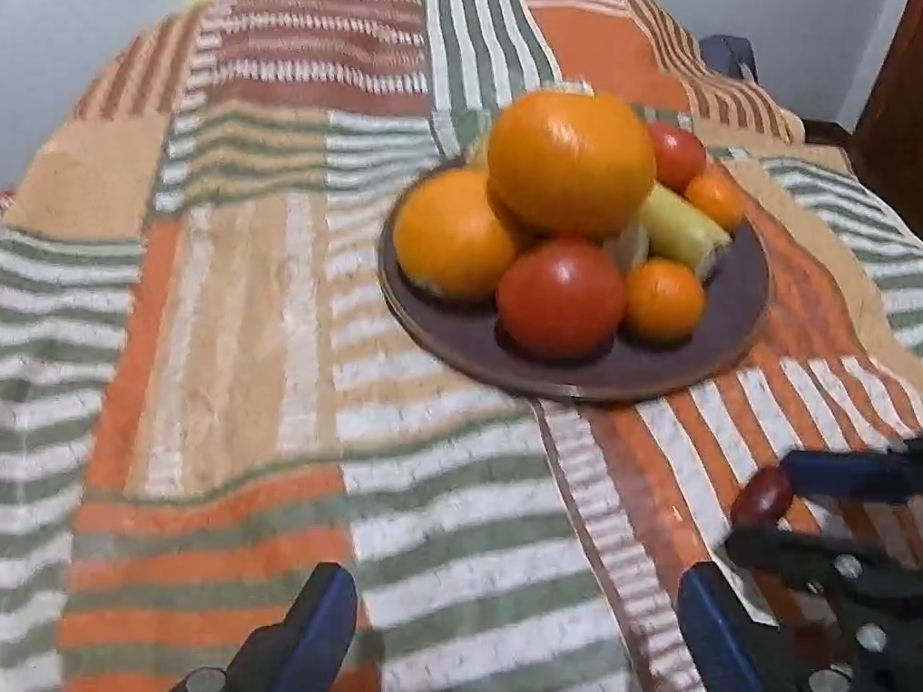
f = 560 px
(1) Can I get the width of the tomato at (561, 298), in cm? A rough figure will do. Tell me briefly.
Solution: 5 cm or so.
(2) From where the camera stands, is the large orange at (571, 163) or the dark plate at (465, 335) closer? Tell me briefly.
Solution: The closer one is the large orange.
(3) How far away does the tomato at (561, 298) sit from the point where this was shot, in cm? A rough figure will do. Tell me briefly.
Solution: About 20 cm from the camera.
(4) how far is the dark plate at (465, 335) from the large orange at (571, 163) in real life
Report lengths in cm. A rough figure will do. Tell me briefly.
Solution: Somewhere around 8 cm.
